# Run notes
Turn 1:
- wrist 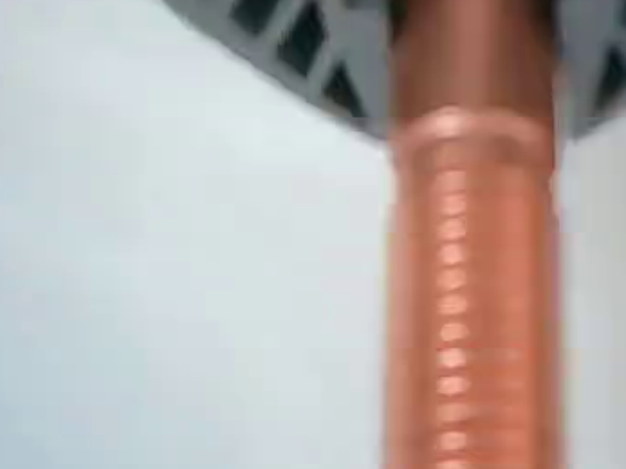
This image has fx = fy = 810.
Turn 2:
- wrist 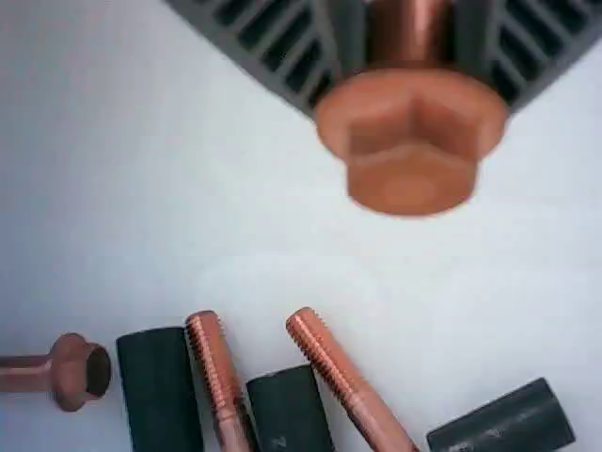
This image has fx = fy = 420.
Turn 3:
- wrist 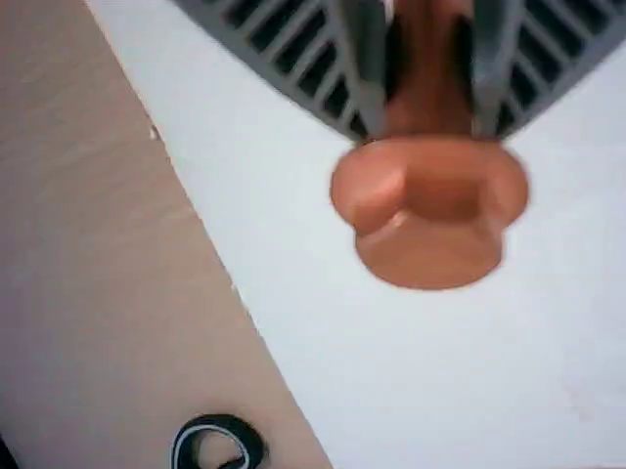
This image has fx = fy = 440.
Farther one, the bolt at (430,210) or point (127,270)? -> point (127,270)
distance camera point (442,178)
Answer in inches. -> 3.1
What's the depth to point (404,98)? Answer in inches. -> 3.2
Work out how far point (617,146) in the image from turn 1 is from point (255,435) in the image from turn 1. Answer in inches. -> 3.5
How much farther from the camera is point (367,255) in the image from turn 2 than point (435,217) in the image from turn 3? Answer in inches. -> 7.8
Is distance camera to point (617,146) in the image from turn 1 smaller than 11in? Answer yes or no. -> yes
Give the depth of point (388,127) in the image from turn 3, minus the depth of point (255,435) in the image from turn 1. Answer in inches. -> -3.5
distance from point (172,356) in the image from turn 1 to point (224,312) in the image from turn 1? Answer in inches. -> 0.6
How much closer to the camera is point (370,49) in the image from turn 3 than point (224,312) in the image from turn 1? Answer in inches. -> 3.3
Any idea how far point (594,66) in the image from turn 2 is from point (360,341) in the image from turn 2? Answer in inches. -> 8.9
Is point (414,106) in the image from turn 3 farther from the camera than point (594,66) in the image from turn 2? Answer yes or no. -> no
